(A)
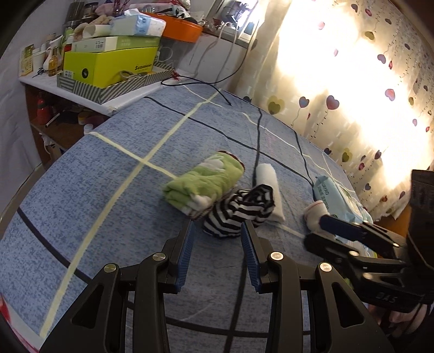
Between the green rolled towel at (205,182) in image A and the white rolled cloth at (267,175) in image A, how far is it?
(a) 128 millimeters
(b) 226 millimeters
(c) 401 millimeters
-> a
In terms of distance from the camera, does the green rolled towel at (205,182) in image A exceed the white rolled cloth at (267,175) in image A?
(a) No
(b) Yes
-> a
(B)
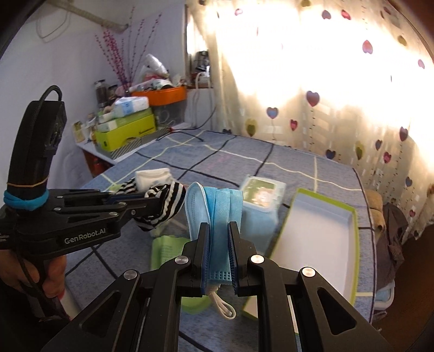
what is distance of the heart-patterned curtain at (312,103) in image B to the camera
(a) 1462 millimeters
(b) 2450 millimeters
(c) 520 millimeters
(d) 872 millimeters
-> c
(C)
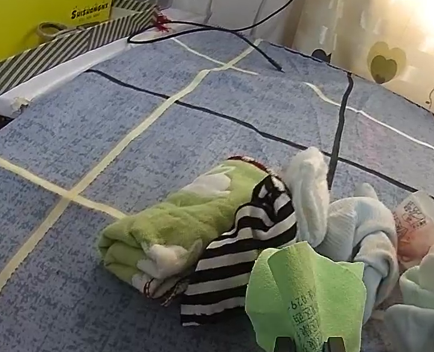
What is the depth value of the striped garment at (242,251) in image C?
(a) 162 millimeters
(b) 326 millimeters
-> a
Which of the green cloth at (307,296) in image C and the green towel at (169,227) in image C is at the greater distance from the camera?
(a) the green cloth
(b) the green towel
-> b
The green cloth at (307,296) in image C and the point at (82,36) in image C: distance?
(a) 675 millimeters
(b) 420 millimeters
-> b
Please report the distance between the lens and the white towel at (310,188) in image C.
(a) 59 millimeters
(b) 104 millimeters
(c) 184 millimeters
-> c
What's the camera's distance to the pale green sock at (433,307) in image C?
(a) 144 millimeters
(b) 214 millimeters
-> a
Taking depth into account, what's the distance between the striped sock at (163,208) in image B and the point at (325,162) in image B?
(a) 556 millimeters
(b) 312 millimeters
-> a
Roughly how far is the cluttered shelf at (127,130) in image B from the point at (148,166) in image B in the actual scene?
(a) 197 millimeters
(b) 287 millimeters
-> b
